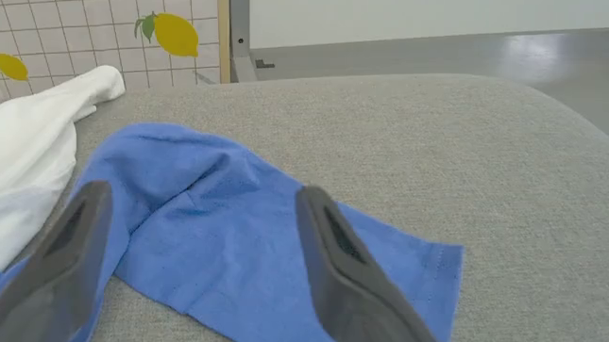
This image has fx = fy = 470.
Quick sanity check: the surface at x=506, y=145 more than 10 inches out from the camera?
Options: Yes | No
Yes

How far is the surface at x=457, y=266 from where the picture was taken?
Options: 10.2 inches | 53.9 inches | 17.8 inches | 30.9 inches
10.2 inches

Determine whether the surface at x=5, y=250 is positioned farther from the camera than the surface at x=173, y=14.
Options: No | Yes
No

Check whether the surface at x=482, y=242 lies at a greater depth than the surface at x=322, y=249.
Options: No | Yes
Yes

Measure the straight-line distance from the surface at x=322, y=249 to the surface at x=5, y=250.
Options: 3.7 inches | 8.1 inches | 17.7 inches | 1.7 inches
8.1 inches

